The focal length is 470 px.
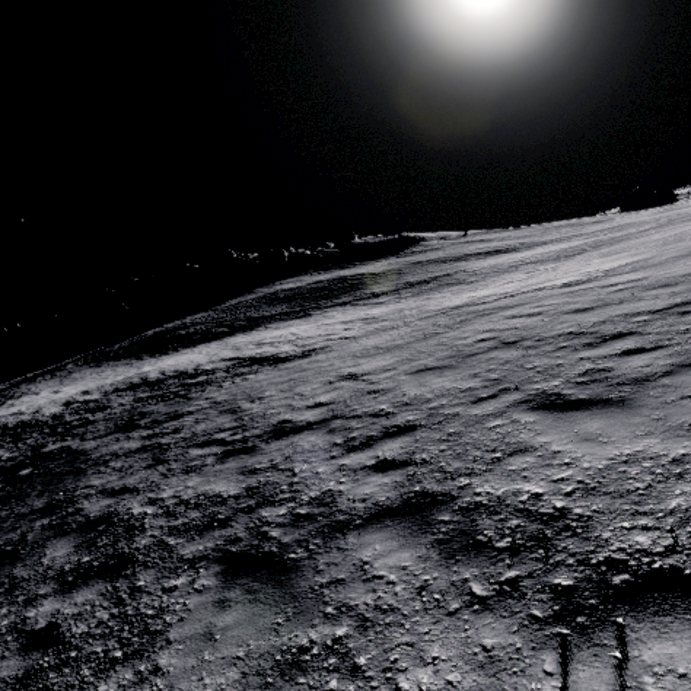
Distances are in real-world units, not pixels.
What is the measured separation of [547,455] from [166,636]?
3996mm

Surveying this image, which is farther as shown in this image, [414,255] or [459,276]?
[414,255]

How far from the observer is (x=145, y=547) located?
6089 mm

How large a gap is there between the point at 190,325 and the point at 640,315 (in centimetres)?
4218

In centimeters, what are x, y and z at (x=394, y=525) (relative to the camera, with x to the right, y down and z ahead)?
(48, 176, 449)

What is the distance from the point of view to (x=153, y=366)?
29024 mm

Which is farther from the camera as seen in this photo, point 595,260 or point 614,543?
point 595,260

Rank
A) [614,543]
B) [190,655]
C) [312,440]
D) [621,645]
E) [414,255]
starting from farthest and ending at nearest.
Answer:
[414,255], [312,440], [190,655], [614,543], [621,645]

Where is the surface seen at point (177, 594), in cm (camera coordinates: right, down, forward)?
(-173, 256, 475)

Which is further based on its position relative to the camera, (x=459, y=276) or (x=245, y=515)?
(x=459, y=276)

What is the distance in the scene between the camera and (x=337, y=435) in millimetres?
7611

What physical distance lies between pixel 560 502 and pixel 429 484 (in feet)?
4.67

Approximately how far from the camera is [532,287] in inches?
709

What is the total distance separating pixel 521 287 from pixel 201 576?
17.6 m

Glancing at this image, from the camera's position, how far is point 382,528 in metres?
4.51

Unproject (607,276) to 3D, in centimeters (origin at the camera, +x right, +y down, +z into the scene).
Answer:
(841, -221, 1494)

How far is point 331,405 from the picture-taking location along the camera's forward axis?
9444 mm

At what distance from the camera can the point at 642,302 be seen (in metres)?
9.51

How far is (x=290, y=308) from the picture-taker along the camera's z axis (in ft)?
143

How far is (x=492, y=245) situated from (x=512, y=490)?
193 ft

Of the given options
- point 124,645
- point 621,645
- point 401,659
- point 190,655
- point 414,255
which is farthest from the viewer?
point 414,255

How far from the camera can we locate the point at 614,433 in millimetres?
4689

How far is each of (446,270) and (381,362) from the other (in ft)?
108
